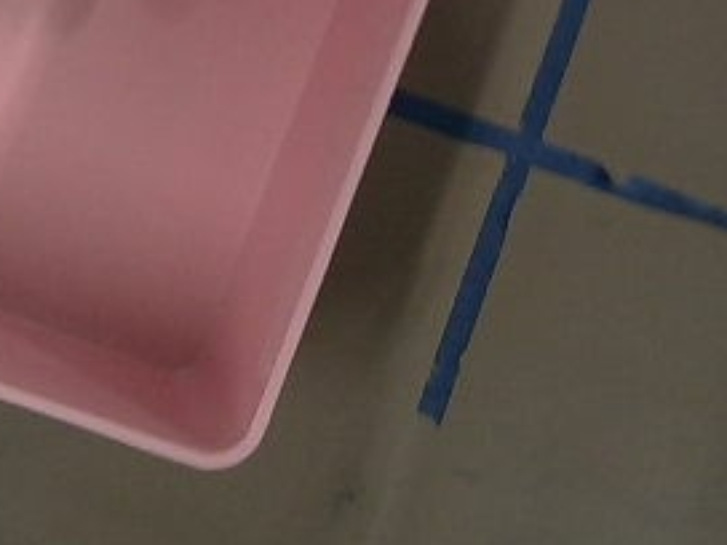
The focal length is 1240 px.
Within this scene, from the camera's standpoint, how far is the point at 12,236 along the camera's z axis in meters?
0.42

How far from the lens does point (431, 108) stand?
44.6 cm

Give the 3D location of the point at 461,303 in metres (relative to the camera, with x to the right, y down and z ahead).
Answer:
(0.035, 0.011, 0.452)

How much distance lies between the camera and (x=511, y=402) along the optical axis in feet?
1.50

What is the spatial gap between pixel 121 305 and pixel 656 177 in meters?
0.20

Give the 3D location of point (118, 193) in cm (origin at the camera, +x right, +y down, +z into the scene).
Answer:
(-8.5, -2.7, 42.3)

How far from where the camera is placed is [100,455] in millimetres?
427

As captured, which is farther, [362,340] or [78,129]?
[362,340]

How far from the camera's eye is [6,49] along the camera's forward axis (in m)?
0.41

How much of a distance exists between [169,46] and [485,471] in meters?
0.19

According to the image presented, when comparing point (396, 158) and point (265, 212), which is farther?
point (396, 158)

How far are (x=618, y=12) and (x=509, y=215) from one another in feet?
0.28

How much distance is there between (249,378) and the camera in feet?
1.17

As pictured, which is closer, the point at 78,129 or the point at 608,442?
the point at 78,129

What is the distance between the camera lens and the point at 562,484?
1.522ft

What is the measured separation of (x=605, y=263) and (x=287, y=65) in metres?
0.14

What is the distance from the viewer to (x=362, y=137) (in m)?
0.33

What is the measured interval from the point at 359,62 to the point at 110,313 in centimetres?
13.0

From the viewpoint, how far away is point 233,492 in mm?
438

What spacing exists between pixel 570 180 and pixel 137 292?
0.16m

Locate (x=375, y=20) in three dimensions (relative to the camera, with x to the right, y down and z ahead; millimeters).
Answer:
(4, -75, 364)
